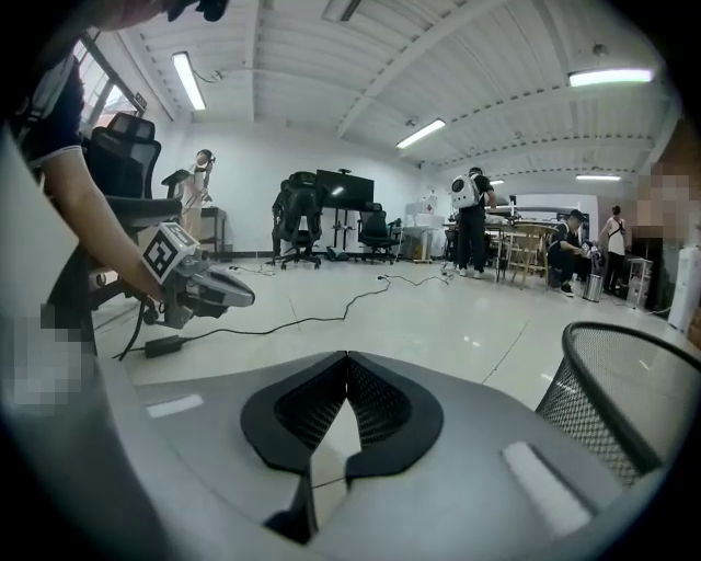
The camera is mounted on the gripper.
### How far is the spot at pixel (324, 162) located from the spot at pixel (438, 245)? Report lengths in centimeters. Round it. Answer in JSON.
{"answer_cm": 400}

### Estimate depth: the spot at pixel (272, 217). Report lengths in centimeters. Round it. Answer in JSON.
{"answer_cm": 291}

### how far between the spot at pixel (364, 195) and the spot at pixel (480, 346)
Report lengths in centimeters. Round it. Answer in JSON.
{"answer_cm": 332}

### So how far away from us is the spot at pixel (480, 346) in this picture? Report lengths in centimeters. Round it. Answer in JSON.
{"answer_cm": 47}

### I want to know how far the spot at pixel (260, 162) is from the camera. Report lengths in centimeters. Round it. Answer in JSON.
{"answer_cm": 260}

### the depth at the spot at pixel (438, 245)? Report lengths in centimeters. Round it. Answer in JSON.
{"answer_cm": 477}

